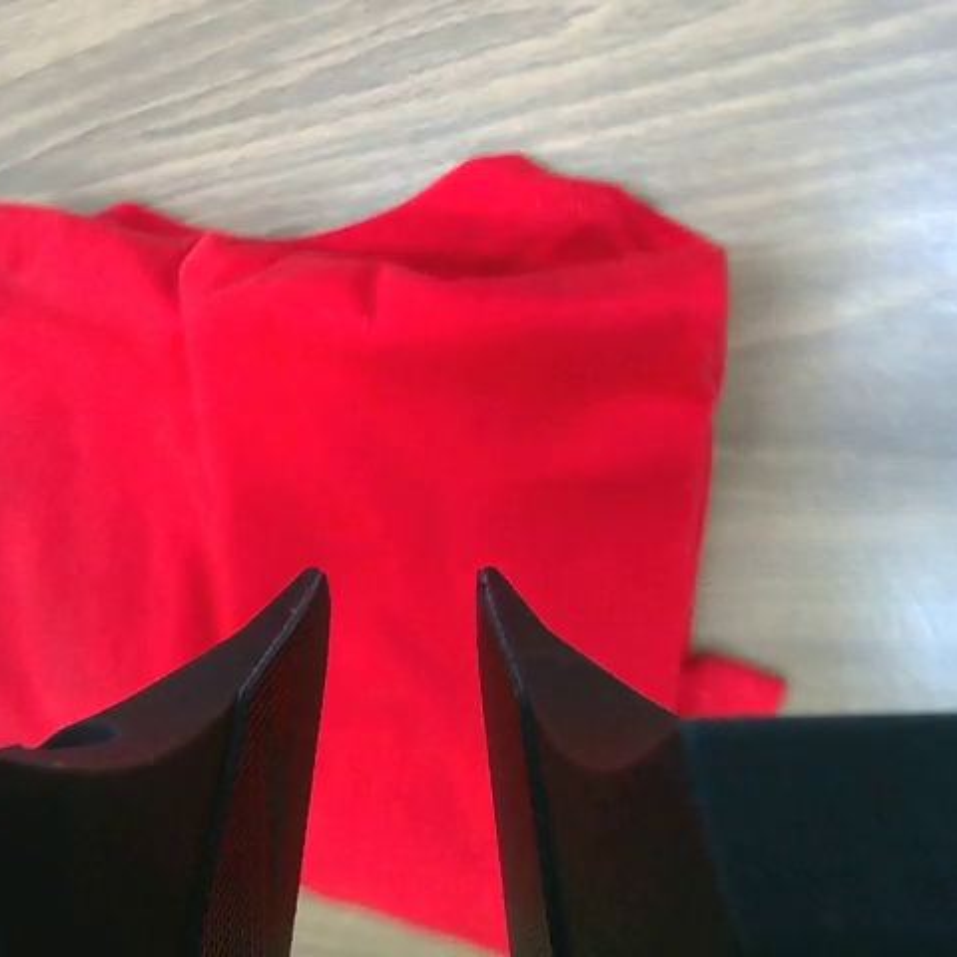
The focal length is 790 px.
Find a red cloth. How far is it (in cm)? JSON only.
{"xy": [467, 379], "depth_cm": 18.8}
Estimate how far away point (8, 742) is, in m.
0.282
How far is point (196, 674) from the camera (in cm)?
9.6
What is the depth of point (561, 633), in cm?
20.2
